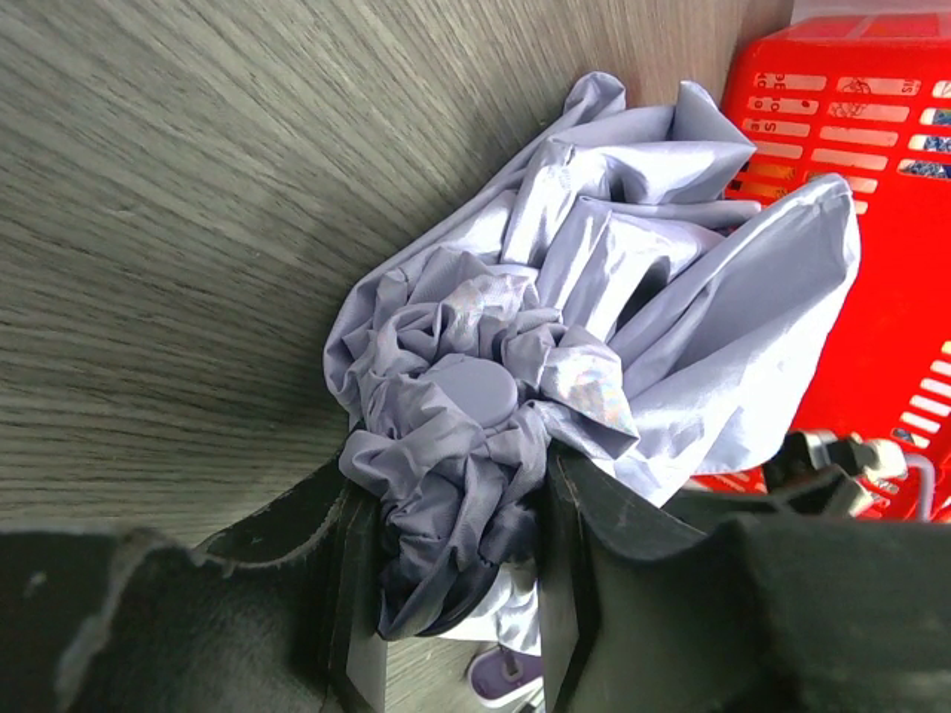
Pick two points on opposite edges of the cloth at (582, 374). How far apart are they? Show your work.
Physical size ~ 9.5 cm
Edge pixels: (443, 221), (682, 484)
Apparent size = sqrt((682 - 443)**2 + (484 - 221)**2) = 355 px
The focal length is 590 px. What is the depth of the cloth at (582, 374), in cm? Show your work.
Distance from the camera = focal length * physical size / apparent size = 590 * 9.5 / 355 = 15.8 cm
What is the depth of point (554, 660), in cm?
9.8
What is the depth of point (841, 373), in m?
0.437
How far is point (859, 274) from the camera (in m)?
0.401
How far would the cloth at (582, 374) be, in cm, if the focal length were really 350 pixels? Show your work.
Distance from the camera = focal length * physical size / apparent size = 350 * 9.5 / 355 = 9.4 cm
